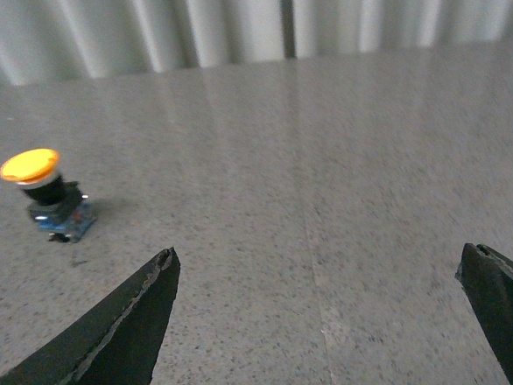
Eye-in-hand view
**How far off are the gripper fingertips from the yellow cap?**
approximately 258 millimetres

